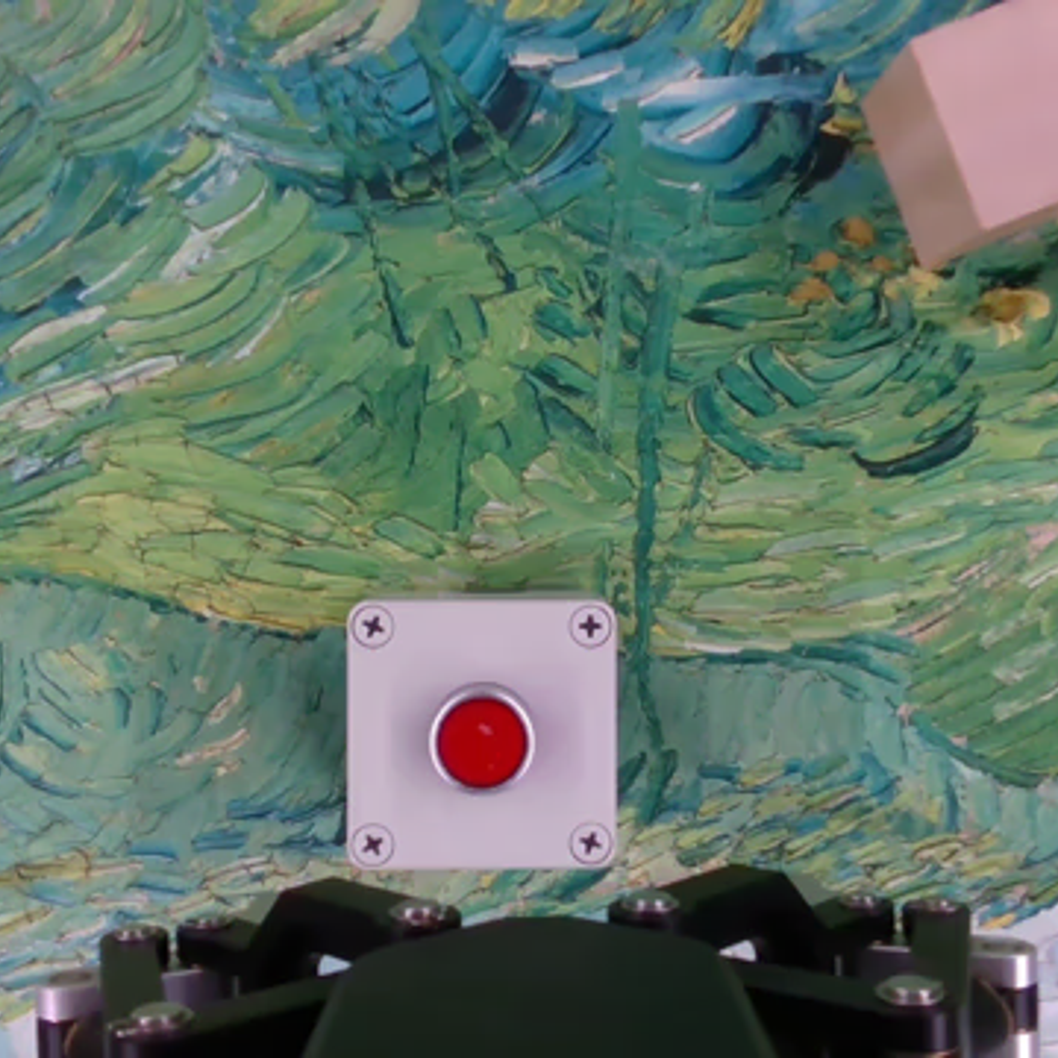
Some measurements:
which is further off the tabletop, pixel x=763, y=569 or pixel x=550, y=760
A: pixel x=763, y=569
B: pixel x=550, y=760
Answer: B
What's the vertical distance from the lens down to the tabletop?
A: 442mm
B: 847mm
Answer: A
